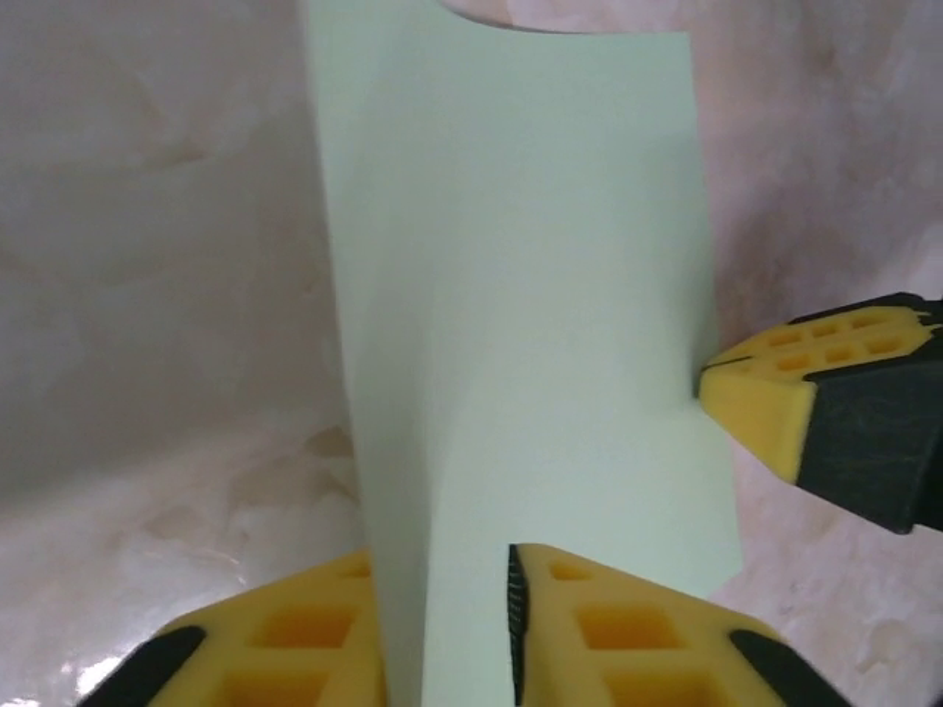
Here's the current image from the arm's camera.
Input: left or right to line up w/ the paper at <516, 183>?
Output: Should be right.
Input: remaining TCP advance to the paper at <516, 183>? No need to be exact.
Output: Approximately 9 centimeters.
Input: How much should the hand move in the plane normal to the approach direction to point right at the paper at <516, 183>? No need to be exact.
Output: Move the gripper 1 centimeter to the right and 5 centimeters up.
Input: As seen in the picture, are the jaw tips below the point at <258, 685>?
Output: No.
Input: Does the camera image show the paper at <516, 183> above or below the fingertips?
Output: In the camera image, the paper at <516, 183> is above the fingertips.
